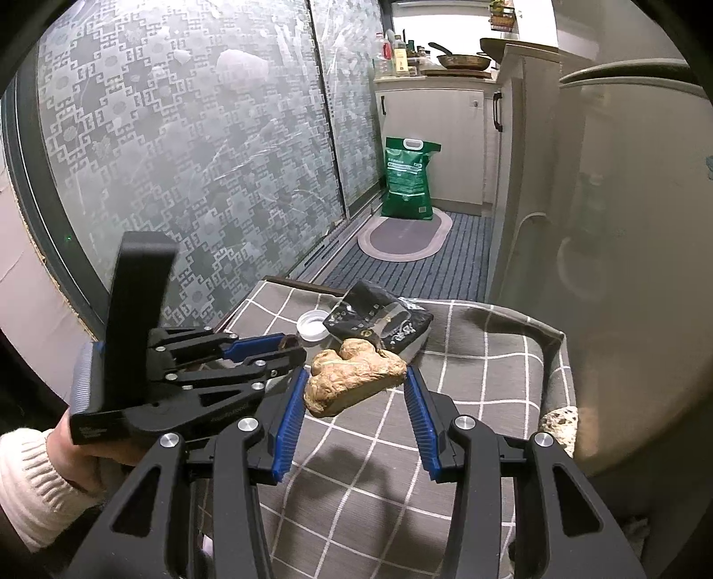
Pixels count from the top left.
In this photo, of the surface at [161, 117] and the surface at [337, 221], the more distant one is the surface at [337, 221].
The distance from the camera to the surface at [346, 114] is 100.5 cm.
Measured from the camera, the surface at [271, 176] is 70.3 cm away.
A straight line from the surface at [314, 291] to the surface at [264, 214] would be 54.7 cm long.
Of the pair the surface at [314, 291] and the surface at [264, 214], the one farther out is the surface at [264, 214].
